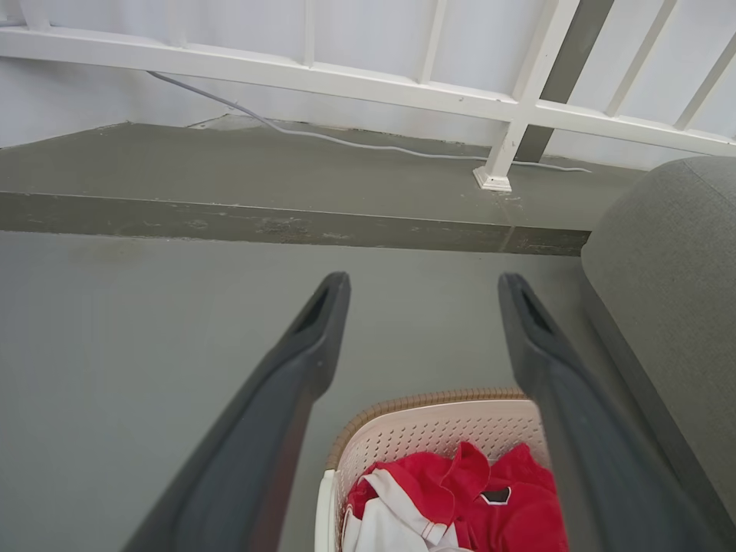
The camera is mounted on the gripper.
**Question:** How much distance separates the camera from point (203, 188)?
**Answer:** Around 640 mm

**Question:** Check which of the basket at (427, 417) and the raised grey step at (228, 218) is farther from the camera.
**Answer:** The raised grey step

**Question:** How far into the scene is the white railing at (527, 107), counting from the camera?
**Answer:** Around 657 mm

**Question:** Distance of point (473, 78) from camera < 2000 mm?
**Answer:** Yes

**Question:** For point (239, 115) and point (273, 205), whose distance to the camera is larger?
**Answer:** Point (239, 115)

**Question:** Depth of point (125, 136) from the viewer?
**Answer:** Around 712 mm

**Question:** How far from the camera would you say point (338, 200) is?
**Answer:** Around 668 mm

